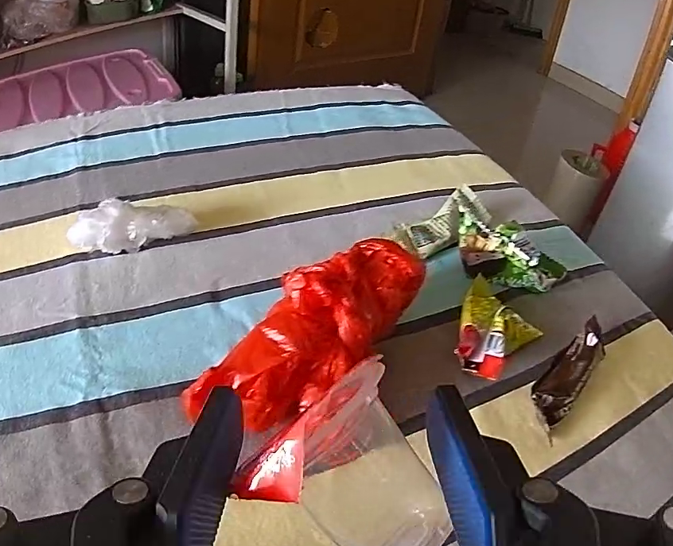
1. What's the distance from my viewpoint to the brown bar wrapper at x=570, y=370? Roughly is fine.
Around 23 centimeters
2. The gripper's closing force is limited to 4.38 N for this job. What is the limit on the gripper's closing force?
4.38 N
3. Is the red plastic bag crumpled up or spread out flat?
The red plastic bag is crumpled up.
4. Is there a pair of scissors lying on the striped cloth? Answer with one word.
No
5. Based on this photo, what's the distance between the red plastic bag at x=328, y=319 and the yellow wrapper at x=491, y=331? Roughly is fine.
Around 9 centimeters
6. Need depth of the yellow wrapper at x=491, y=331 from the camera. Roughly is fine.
Around 23 centimeters
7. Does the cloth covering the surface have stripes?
Yes, it is striped.
